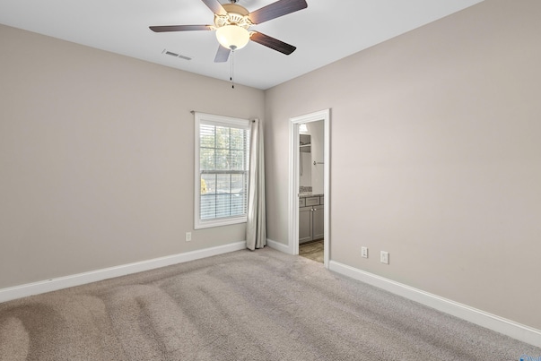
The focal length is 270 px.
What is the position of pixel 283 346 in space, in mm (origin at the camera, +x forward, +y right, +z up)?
(2075, 103, -1278)

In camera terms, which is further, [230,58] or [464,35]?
[230,58]

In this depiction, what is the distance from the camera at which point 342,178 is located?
3540 mm

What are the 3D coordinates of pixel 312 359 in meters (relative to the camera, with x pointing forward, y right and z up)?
(1.93, 0.30, -1.28)

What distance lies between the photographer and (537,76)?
6.71ft

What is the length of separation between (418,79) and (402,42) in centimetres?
47

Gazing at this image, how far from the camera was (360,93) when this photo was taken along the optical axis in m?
3.30

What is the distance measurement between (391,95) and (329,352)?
102 inches

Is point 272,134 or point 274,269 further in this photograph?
point 272,134

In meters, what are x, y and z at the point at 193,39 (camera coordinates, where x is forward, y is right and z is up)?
(2.98, -0.87, 1.59)

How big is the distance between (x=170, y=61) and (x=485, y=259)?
412 cm

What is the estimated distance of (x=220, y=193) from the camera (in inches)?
171

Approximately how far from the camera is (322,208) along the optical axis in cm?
526

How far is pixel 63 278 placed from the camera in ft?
9.90

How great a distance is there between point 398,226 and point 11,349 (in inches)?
140

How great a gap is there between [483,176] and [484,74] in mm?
873

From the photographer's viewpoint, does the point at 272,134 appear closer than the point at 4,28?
No

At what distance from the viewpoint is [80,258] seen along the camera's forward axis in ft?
10.3

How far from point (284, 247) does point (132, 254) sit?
2.25 m

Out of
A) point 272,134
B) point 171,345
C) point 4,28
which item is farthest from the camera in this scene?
point 272,134

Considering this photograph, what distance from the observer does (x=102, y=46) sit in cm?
313

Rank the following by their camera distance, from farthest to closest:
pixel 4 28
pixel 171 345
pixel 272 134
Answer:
pixel 272 134 > pixel 4 28 > pixel 171 345

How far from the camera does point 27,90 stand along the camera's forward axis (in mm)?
2795
